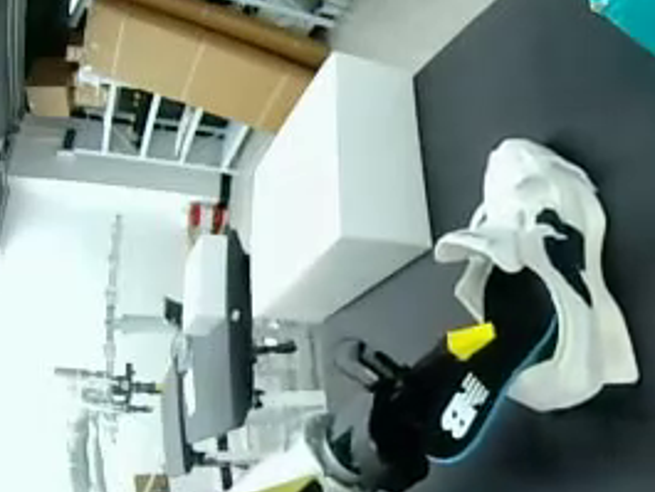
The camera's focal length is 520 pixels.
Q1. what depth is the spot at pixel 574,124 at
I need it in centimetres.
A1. I'd estimate 49.4 centimetres.

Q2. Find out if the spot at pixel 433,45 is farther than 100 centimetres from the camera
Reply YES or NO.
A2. YES.

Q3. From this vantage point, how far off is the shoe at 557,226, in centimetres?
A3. Close to 43.4 centimetres.

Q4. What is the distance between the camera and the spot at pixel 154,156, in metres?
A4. Its depth is about 5.005 metres.

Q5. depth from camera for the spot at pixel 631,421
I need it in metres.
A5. Maybe 0.384 metres.

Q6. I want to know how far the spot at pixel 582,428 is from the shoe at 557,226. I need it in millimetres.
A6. Straight line: 199 millimetres.

